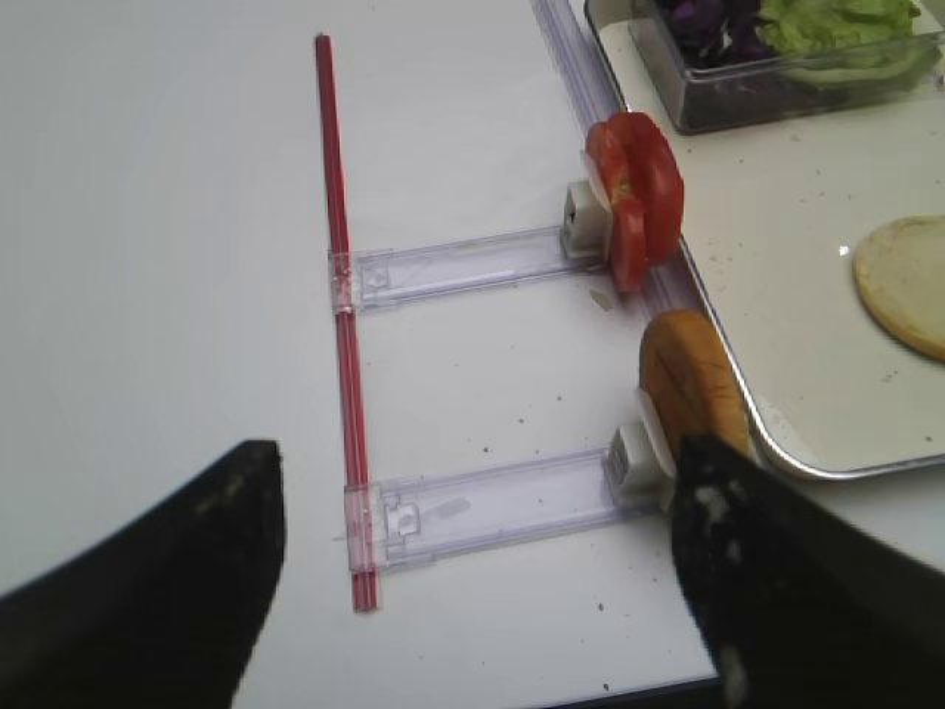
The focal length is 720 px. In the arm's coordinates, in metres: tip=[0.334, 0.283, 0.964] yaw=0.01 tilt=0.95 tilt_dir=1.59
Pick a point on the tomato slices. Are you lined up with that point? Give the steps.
Tomato slices: at (637, 214)
Going straight down, the gripper lands at: (482, 669)
Offset right in the picture ~ 0.077 m
Offset up in the picture ~ 0.188 m
Picture right, in the arm's axes = (cos(yaw), sin(yaw)) = (cos(0.01), sin(0.01)) = (1.000, 0.010)
Picture up, in the arm's axes = (-sin(yaw), cos(yaw)) = (-0.010, 1.000)
Move = offset right * picture right + offset up * picture up = 0.077 * (1.000, 0.010) + 0.188 * (-0.010, 1.000) = (0.075, 0.189) m
Goal = tip + move = (0.334, 0.283) + (0.075, 0.189) = (0.409, 0.472) m
Length of the move = sqrt(0.075**2 + 0.189**2) = 0.203 m
Lined up (within 0.02 m)? 0.203 >= 0.02, so no
